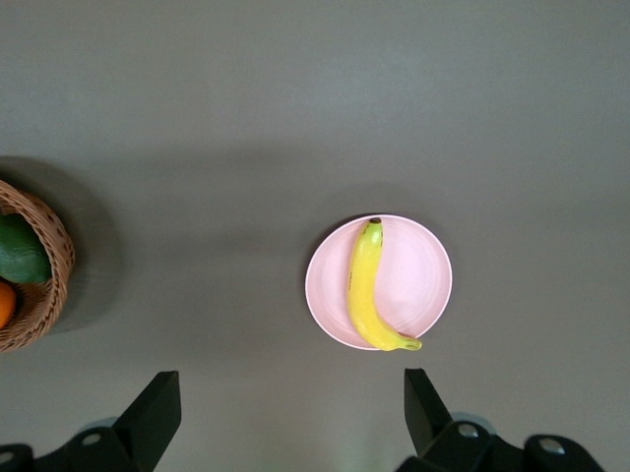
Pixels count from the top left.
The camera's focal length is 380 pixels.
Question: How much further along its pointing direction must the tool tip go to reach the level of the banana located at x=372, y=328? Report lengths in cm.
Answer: around 33.9cm

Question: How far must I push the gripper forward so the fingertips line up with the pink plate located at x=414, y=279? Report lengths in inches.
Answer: around 14.1in

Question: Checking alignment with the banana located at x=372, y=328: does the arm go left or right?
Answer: right

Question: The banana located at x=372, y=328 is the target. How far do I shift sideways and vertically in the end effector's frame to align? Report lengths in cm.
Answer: 8.8cm right and 10.3cm down

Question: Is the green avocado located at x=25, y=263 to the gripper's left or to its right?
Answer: left

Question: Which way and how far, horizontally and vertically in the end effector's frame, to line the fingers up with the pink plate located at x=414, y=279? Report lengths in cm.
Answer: 14.9cm right and 4.0cm down

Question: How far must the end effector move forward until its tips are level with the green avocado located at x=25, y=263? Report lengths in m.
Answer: around 0.280m

